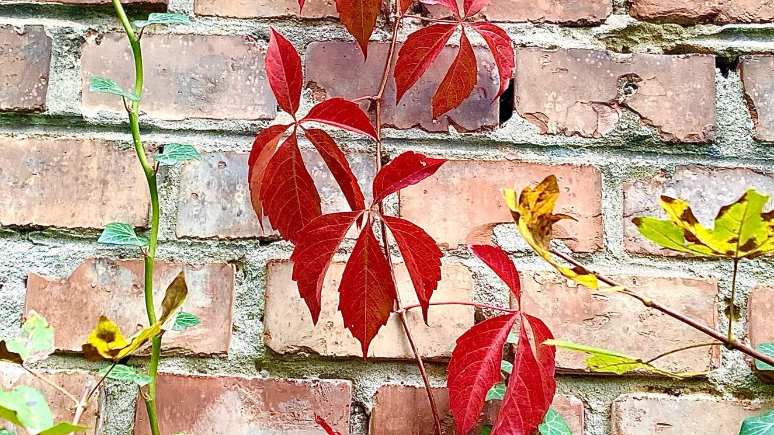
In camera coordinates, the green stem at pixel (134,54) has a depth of 1.42 m.
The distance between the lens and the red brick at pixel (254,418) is 1.47 m.
